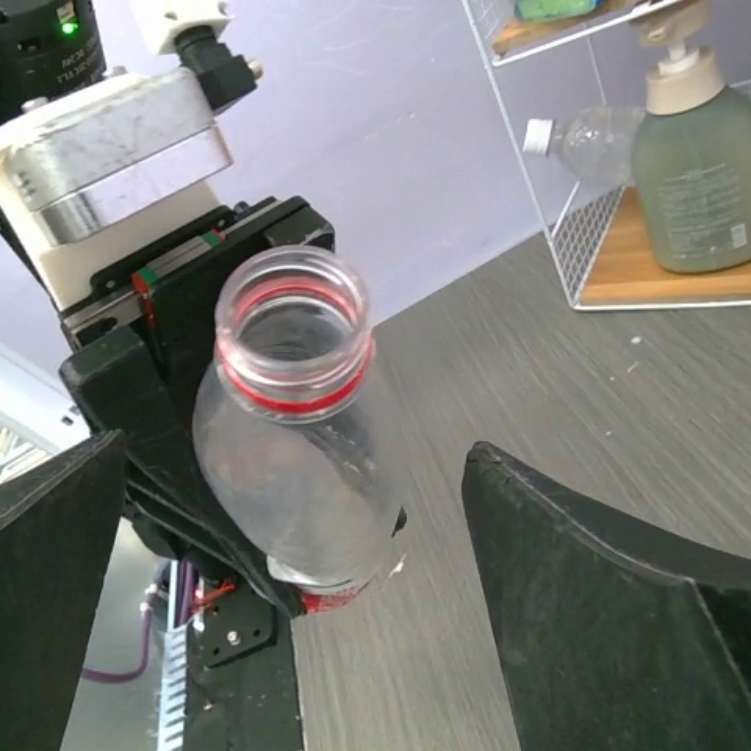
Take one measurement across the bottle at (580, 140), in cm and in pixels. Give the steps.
Real span: about 5.3 cm
Edge pixels: (574, 174), (587, 110)
Apparent span = sqrt((587 - 574)^2 + (174 - 110)^2) = 65 px
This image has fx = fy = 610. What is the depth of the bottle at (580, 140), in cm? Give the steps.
Distance = focal length * real span / apparent span = 610 * 5.3 / 65 = 49.7 cm
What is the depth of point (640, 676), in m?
0.070
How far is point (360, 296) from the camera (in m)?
0.122
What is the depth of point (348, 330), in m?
0.129
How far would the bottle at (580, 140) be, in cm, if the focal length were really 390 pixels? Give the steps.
Distance = focal length * real span / apparent span = 390 * 5.3 / 65 = 31.8 cm
